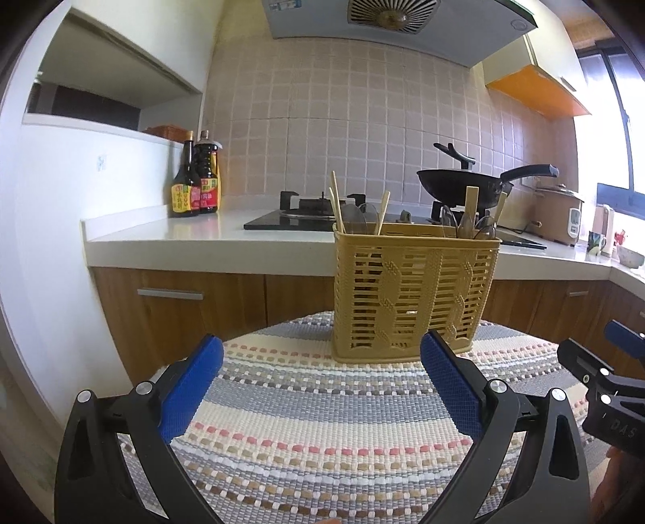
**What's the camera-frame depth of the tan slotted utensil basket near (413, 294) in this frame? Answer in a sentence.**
From where the picture was taken, the tan slotted utensil basket near (413, 294) is about 23.4 centimeters away.

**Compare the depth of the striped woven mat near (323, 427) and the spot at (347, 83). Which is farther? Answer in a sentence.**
Between the spot at (347, 83) and the striped woven mat near (323, 427), the one that lies farther from the camera is the spot at (347, 83).

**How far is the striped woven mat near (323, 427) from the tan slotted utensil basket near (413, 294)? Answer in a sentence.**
As the crow flies, the striped woven mat near (323, 427) to the tan slotted utensil basket near (413, 294) is 15.2 centimeters.

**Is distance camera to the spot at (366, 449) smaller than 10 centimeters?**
no

